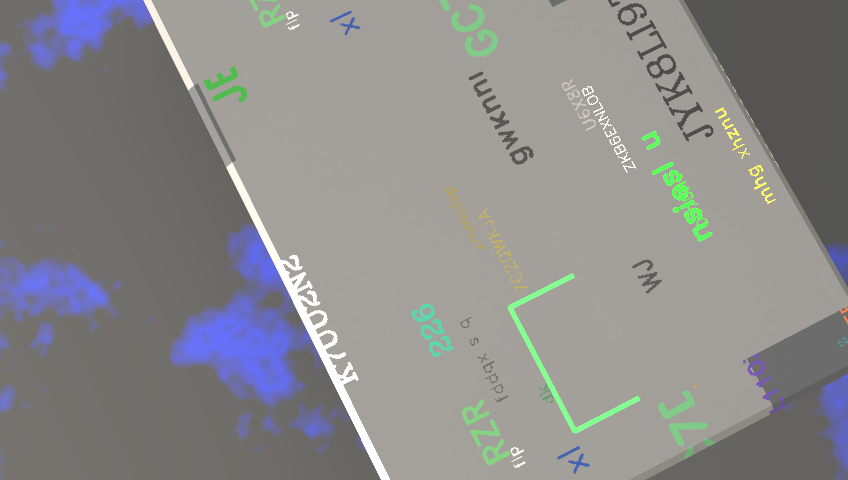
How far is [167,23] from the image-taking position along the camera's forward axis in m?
0.157

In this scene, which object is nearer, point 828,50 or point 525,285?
point 525,285

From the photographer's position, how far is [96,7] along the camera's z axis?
486 millimetres

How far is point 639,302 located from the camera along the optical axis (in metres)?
0.151

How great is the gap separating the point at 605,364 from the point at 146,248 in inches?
13.34

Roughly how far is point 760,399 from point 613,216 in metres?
0.024

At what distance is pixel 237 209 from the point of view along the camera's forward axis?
0.473 metres

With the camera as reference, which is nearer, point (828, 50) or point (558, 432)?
point (558, 432)

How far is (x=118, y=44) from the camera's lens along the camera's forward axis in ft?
1.587

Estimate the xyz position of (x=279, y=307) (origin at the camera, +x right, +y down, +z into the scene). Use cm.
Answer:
(-4.7, 2.2, 46.7)

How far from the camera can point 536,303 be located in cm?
15.1

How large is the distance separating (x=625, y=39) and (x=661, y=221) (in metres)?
0.021

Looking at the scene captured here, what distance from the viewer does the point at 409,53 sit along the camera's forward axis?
0.156 m

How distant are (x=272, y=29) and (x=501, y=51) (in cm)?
2.5

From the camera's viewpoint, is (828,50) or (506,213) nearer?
(506,213)

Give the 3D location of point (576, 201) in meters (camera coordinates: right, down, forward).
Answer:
(0.016, -0.004, 0.153)

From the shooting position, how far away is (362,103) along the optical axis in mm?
155

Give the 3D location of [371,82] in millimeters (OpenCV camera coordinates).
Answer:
(-6, -17, 155)

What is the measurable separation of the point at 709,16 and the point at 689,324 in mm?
354

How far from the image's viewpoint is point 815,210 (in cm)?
47.5
